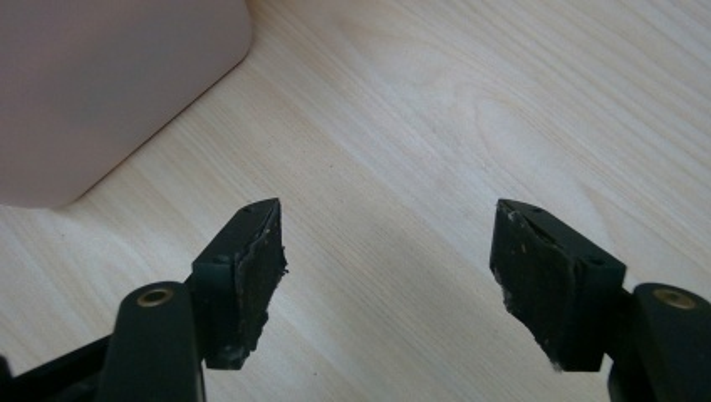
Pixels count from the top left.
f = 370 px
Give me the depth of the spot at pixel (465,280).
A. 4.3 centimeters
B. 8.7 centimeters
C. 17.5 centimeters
C
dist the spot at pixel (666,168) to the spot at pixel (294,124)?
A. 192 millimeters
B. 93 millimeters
A
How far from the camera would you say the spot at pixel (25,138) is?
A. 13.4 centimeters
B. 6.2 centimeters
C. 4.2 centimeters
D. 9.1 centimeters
A
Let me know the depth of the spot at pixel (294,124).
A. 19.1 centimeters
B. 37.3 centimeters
A
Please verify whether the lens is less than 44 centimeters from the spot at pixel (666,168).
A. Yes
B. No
A
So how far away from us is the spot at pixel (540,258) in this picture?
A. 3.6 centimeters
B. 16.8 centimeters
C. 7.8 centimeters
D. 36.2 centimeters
C
